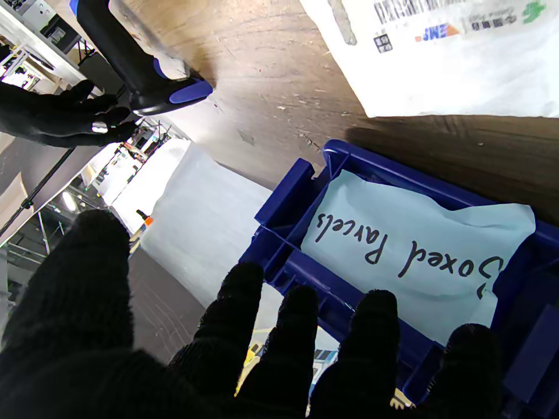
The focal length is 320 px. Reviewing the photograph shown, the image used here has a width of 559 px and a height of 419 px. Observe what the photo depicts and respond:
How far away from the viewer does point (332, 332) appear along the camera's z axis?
0.218m

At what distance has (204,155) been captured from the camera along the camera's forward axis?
977 mm

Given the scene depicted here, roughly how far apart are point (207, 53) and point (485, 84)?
0.273 meters

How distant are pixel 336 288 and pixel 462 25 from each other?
0.168 m

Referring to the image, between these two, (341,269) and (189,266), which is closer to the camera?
(341,269)

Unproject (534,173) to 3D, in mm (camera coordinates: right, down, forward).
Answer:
(143, -20, 178)

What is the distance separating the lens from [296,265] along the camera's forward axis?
24.3 cm

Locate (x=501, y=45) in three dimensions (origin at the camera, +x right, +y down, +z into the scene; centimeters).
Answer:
(7.8, -5.8, 11.2)

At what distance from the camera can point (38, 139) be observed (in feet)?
1.194

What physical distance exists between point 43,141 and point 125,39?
151mm

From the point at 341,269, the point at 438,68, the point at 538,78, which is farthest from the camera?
the point at 341,269

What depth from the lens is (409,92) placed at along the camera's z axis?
0.161 m

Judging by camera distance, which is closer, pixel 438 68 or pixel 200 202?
pixel 438 68

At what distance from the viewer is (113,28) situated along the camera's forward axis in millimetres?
357

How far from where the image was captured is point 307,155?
389 mm

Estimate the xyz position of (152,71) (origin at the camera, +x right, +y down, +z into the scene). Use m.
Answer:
(-0.151, -0.163, 0.378)

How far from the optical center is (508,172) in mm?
190

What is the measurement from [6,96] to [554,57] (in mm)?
442

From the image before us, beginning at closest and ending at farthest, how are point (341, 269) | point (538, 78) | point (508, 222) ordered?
point (538, 78)
point (508, 222)
point (341, 269)

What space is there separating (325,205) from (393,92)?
0.116 m

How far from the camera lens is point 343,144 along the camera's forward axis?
271 millimetres

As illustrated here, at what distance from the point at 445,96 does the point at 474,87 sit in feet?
0.049

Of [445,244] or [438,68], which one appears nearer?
[438,68]
